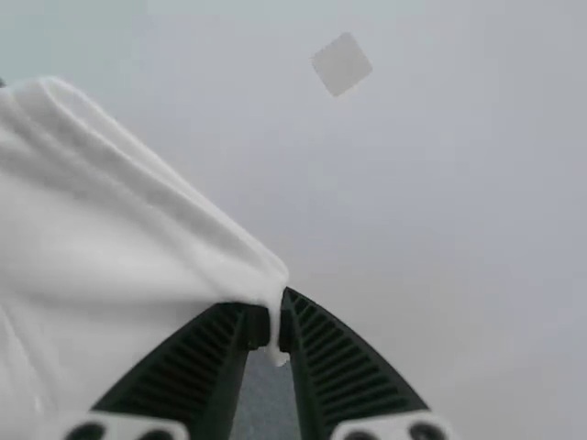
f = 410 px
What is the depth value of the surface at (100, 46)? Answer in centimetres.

50.9 centimetres, roughly.

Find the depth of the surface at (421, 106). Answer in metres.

Around 0.495 metres.

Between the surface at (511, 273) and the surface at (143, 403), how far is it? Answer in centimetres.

It comes to 56.9 centimetres.

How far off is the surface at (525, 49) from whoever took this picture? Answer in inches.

17.8 inches, roughly.

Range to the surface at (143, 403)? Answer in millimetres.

Its depth is about 80 millimetres.

